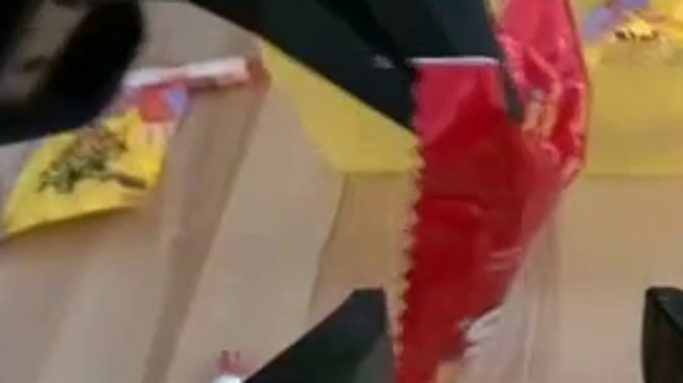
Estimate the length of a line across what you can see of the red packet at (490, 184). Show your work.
Physical size ≈ 2.1 cm
Opposite edges: (419, 180), (562, 190)
Size in pixels = √((562 − 419)² + (190 − 180)²) = 143 px
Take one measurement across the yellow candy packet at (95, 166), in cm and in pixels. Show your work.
Physical size ≈ 12.6 cm
Opposite edges: (1, 238), (239, 58)
Size in pixels = √((239 − 1)² + (238 − 58)²) = 298 px
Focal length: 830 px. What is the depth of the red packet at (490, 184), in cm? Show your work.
Depth = focal length × physical size ÷ size in pixels = 830 × 2.1 ÷ 143 = 12.2 cm
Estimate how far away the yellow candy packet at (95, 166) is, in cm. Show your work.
Depth = focal length × physical size ÷ size in pixels = 830 × 12.6 ÷ 298 = 35.1 cm
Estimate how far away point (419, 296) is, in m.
0.125
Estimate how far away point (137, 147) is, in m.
0.344
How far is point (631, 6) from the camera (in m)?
0.358
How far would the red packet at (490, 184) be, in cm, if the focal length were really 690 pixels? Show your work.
Depth = focal length × physical size ÷ size in pixels = 690 × 2.1 ÷ 143 = 10.1 cm
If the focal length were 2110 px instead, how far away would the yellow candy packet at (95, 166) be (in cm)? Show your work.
Depth = focal length × physical size ÷ size in pixels = 2110 × 12.6 ÷ 298 = 89.2 cm
